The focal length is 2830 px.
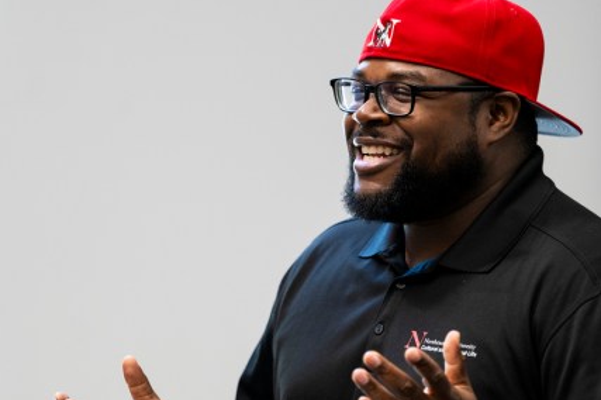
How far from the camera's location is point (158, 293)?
5.90 metres

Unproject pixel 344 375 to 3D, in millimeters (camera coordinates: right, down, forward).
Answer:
(61, 243, 3923)

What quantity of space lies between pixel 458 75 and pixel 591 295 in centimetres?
53

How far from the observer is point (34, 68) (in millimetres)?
5766

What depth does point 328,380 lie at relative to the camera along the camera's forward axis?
3.95 meters

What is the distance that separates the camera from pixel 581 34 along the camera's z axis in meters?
6.61

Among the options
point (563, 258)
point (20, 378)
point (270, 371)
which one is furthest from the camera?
point (20, 378)

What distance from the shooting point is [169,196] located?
593 cm

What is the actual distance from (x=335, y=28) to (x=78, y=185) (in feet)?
2.38

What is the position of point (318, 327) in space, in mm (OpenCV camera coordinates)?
(27, 185, 4111)

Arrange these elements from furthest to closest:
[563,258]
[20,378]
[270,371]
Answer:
[20,378], [270,371], [563,258]

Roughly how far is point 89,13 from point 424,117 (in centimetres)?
200

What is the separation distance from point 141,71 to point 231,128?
0.25 m

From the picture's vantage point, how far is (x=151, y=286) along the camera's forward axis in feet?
19.3

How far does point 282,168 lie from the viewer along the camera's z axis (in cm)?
609

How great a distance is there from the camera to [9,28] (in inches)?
226

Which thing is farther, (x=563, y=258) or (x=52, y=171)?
(x=52, y=171)

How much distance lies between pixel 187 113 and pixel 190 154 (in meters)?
0.09

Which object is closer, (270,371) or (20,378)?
(270,371)

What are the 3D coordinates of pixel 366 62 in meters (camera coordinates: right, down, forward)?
(0.09, -0.20, 4.06)

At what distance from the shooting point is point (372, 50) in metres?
4.06

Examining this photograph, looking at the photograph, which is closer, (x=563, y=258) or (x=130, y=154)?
(x=563, y=258)

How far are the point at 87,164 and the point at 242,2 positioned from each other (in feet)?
1.70
